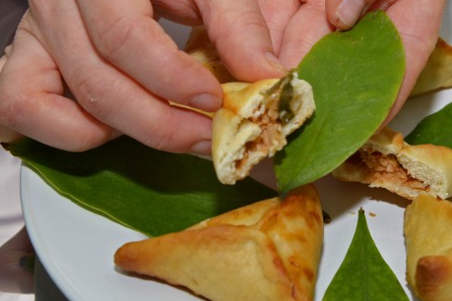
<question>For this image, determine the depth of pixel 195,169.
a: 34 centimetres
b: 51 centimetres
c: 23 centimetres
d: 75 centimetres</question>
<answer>b</answer>
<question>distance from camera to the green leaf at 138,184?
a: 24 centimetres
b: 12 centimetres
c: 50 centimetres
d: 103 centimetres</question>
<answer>c</answer>
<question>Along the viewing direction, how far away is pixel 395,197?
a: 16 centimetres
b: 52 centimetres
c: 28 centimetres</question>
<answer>b</answer>
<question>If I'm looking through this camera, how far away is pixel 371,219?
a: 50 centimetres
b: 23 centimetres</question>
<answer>a</answer>
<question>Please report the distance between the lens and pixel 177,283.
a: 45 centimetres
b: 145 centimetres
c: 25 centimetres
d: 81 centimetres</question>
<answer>a</answer>
